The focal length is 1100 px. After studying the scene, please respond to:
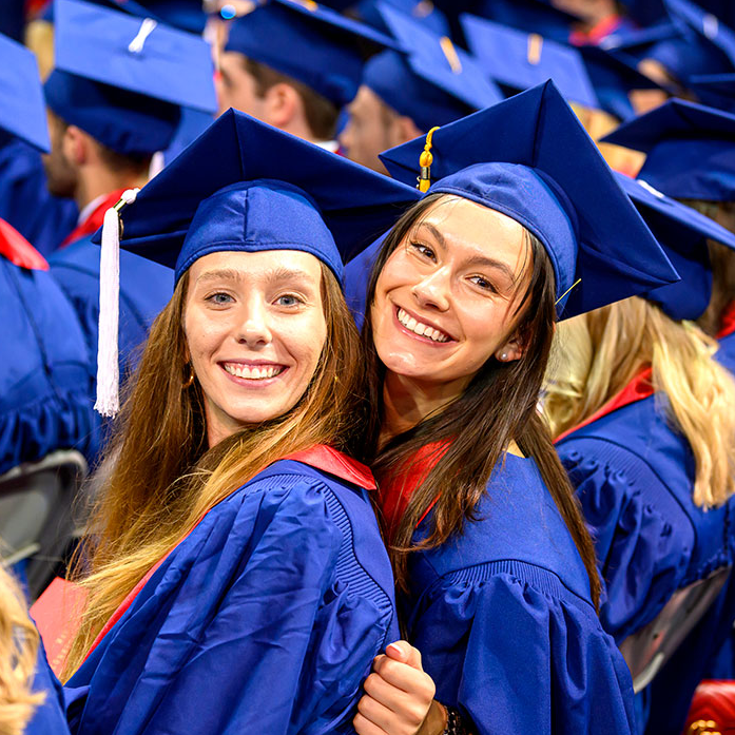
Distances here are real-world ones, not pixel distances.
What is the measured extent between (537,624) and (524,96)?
2.77 ft

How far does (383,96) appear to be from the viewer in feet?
13.0

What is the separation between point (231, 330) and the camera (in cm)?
164

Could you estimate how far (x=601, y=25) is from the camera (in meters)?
6.86

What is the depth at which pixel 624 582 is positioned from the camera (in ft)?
6.74

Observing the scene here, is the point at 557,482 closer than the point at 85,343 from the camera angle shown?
Yes

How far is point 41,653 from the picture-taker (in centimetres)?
118

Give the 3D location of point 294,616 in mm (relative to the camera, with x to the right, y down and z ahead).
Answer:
(-91, 311, 1375)

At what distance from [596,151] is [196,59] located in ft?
6.12

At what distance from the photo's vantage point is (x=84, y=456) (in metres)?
2.87

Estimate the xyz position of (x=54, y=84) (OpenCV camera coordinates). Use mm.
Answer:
(-958, -865, 3355)

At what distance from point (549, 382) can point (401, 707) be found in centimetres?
107

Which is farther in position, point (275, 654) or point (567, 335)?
point (567, 335)

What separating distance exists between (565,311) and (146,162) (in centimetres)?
178

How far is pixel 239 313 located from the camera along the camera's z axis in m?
1.65

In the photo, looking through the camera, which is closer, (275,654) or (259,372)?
(275,654)

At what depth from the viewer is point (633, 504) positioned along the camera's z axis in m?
2.11

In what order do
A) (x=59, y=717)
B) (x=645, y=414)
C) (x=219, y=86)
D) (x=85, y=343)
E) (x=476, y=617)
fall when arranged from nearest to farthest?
(x=59, y=717), (x=476, y=617), (x=645, y=414), (x=85, y=343), (x=219, y=86)

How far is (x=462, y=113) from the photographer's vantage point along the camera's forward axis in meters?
3.76

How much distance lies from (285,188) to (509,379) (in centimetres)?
49

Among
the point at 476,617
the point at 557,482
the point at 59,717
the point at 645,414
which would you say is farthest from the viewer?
the point at 645,414

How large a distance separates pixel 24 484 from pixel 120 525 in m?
0.84

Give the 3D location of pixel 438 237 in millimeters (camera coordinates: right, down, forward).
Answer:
(114, -210, 1785)
